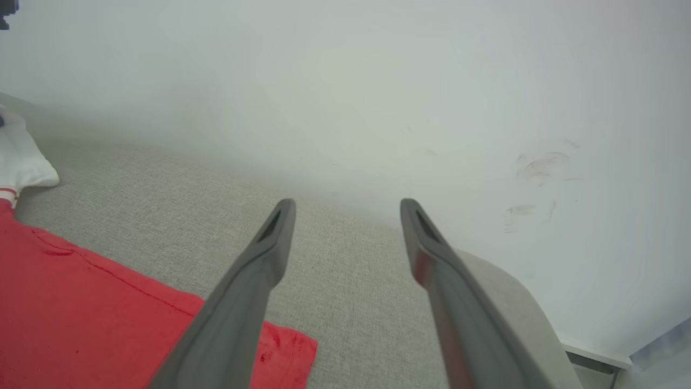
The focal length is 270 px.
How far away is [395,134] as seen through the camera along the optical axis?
489 millimetres

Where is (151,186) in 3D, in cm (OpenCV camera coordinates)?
(-22.1, -0.4, 30.0)

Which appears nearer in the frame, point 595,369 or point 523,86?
point 523,86

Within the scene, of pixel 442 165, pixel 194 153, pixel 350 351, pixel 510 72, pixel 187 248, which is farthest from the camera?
pixel 194 153

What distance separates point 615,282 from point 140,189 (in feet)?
2.886

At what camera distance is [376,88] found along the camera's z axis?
45.8 cm

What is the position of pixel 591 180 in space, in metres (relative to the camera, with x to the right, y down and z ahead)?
(0.442, -0.017, 0.453)

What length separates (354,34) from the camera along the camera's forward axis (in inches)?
16.75

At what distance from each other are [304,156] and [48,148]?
0.372 m

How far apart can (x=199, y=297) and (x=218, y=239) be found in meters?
0.070

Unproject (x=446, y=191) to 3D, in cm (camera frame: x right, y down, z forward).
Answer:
(20.5, 0.2, 52.3)

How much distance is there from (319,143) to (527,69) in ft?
1.210

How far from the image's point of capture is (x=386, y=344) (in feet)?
0.733

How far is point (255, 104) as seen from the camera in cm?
51.8

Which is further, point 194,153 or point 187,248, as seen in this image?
point 194,153

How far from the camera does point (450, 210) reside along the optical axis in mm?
541

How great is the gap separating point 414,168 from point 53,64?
854mm

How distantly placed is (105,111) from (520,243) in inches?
38.70

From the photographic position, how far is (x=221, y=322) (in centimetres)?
6.1

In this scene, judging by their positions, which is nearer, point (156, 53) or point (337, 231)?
point (337, 231)

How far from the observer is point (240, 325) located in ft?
0.206

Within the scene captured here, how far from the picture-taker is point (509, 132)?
44.5 cm

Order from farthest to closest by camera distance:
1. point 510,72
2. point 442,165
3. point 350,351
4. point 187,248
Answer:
point 442,165
point 510,72
point 187,248
point 350,351
